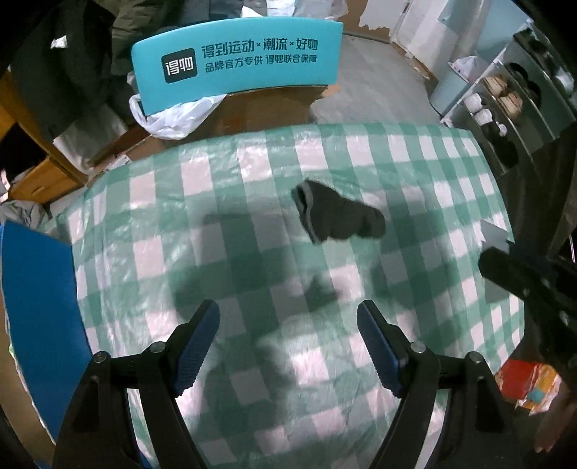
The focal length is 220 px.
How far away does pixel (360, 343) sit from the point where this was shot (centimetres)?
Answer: It's 19.7 cm away.
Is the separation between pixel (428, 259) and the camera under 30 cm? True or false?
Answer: True
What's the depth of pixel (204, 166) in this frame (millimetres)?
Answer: That's 201 mm.
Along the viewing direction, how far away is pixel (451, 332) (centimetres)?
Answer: Close to 20.9 cm.
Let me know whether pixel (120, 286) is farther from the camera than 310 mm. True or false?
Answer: False
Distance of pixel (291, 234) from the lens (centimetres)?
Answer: Looks like 21.1 cm.
